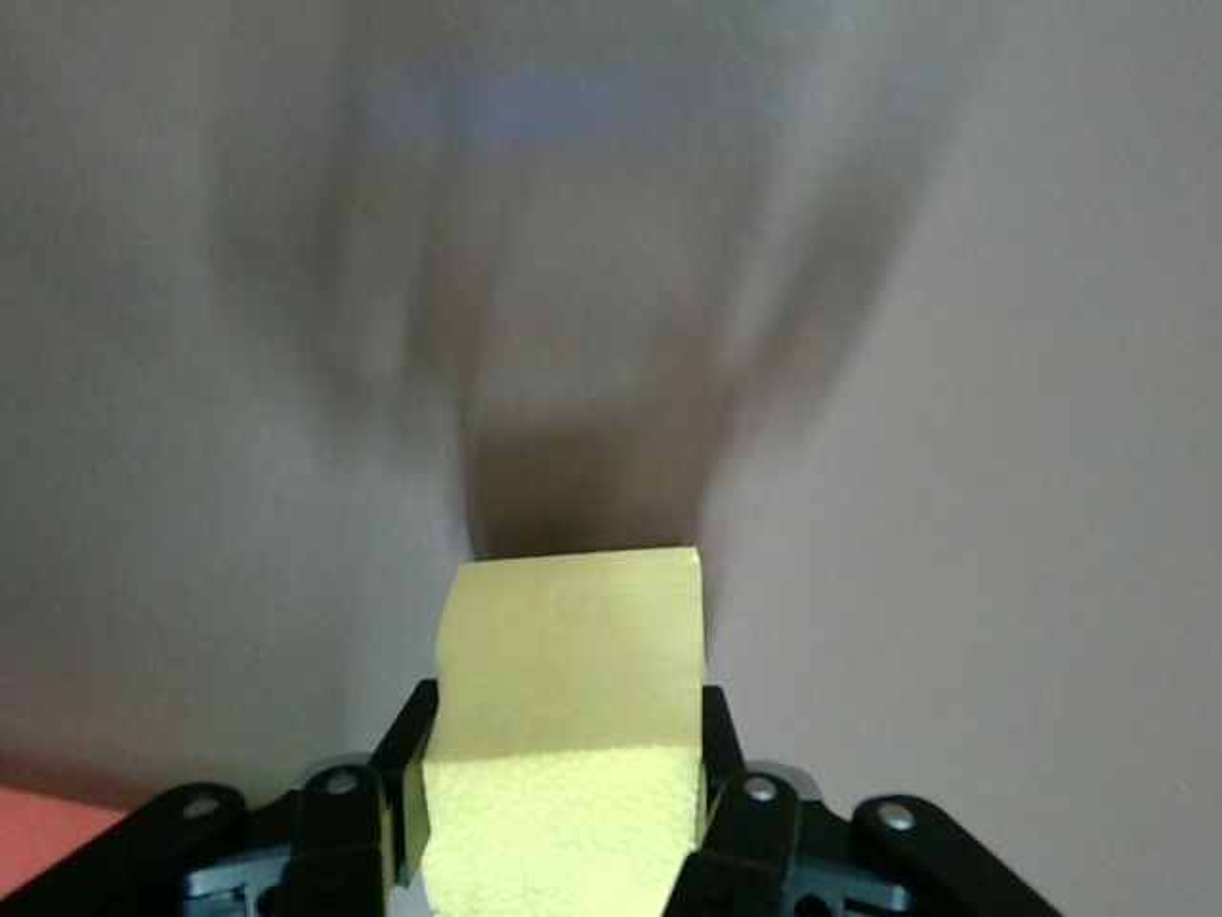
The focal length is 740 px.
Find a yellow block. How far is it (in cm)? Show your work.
Location: (562, 759)
Opposite edges: (434, 732), (699, 732)
Span in the image = 699 - 434 = 265 px
Actual span ≈ 4.8 cm
Distance = focal length · actual span / span in the image = 740 · 4.8 / 265 = 13.4 cm
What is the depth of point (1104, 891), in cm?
26.3
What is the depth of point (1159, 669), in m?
0.215
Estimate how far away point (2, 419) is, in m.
0.176
